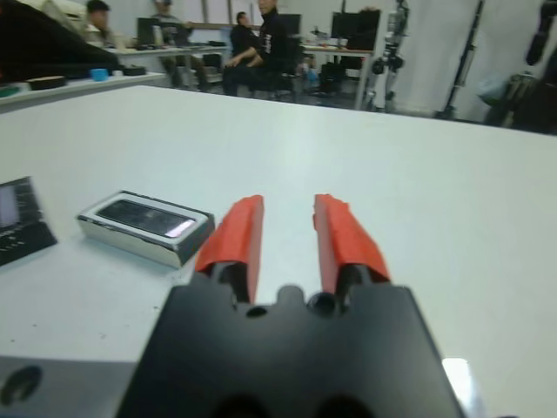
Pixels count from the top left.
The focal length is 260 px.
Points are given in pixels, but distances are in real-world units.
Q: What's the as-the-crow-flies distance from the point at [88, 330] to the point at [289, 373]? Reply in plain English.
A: The distance is about 16.1 cm.
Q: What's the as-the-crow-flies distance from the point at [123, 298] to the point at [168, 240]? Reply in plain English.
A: The distance is about 4.6 cm.
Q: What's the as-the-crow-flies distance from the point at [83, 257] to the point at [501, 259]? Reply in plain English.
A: The distance is about 34.1 cm.
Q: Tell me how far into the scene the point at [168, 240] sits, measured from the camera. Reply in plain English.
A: Somewhere near 18.7 cm.
